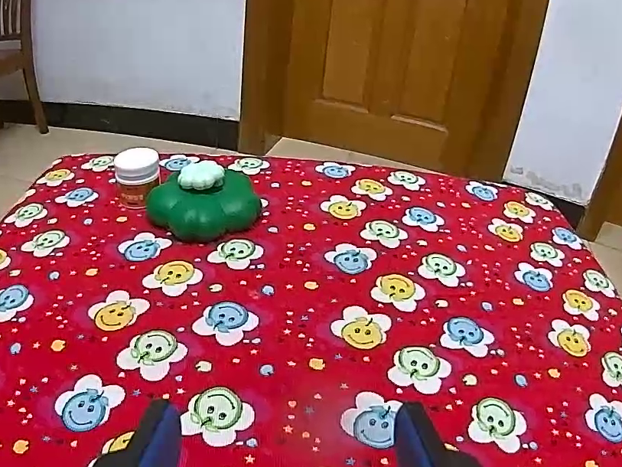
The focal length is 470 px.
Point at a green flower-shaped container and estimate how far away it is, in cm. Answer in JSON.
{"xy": [205, 210], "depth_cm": 35.7}
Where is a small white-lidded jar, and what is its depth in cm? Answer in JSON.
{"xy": [135, 175], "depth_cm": 37.3}
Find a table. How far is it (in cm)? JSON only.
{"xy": [298, 272], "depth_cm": 33.9}
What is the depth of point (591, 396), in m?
0.262
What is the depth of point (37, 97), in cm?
174.3
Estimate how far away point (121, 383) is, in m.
0.251
